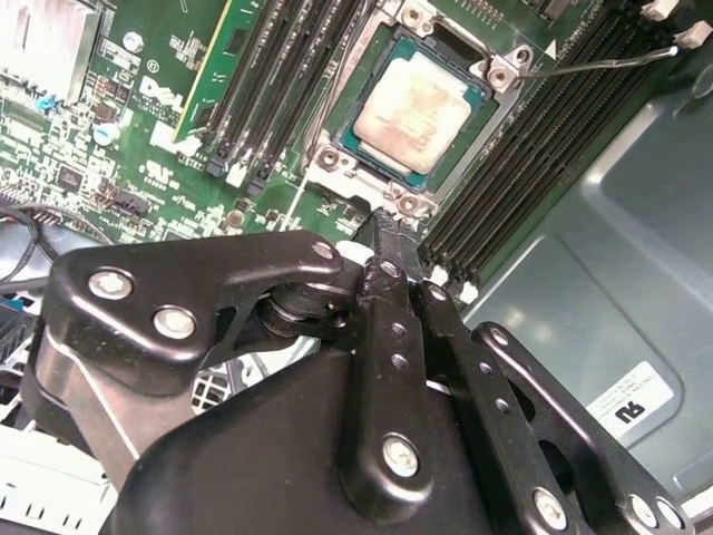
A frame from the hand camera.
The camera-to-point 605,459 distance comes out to 8.9 cm.
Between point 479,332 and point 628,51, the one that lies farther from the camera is point 628,51.
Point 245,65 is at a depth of 19.2 cm.
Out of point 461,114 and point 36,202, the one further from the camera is point 36,202.
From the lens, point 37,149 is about 21.3 cm away.
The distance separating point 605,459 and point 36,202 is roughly 26.7 cm.
